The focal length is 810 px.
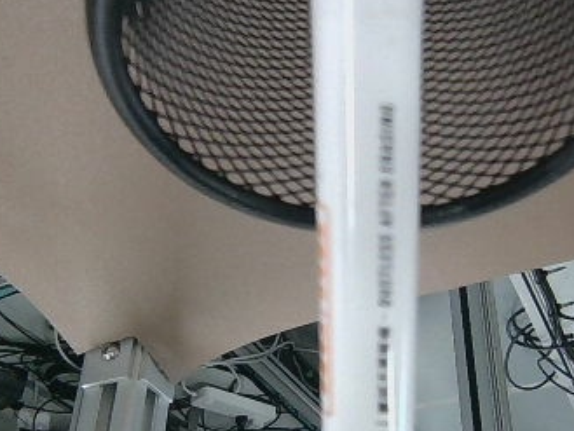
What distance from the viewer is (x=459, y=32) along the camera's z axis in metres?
0.187

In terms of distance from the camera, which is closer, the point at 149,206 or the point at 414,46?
the point at 414,46

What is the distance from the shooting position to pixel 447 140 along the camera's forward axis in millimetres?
172

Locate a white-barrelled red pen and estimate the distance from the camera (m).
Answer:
(367, 288), 0.106 m

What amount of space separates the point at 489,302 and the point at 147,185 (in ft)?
2.731

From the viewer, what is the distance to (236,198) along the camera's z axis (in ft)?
0.535

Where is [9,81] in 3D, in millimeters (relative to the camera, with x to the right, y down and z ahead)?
(-92, -44, 275)

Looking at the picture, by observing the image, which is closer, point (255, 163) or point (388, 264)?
point (388, 264)

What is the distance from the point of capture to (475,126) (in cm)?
17.0

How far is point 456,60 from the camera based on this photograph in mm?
184

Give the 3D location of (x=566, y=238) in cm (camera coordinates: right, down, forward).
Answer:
(11.3, 0.9, 32.6)

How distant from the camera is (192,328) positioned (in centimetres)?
37.9

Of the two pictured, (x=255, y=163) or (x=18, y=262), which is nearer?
(x=255, y=163)

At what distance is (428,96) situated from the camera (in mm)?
182

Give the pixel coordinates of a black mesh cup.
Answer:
(126, 41)

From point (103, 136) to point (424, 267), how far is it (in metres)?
0.144

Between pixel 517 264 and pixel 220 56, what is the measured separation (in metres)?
0.206

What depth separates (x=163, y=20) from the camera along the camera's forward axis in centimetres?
15.8
